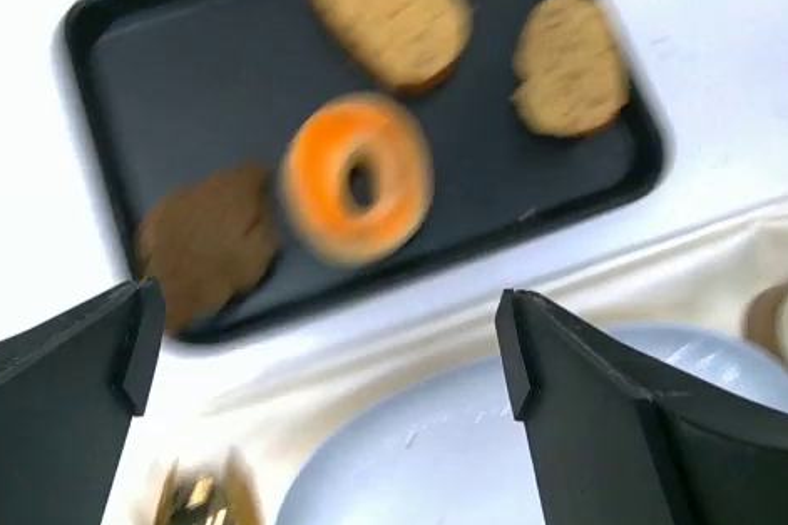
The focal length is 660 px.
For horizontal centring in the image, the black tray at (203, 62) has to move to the right.
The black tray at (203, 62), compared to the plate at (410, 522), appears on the left side in the image.
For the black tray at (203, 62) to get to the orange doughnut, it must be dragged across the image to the right.
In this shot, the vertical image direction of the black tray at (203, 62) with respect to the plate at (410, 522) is up.
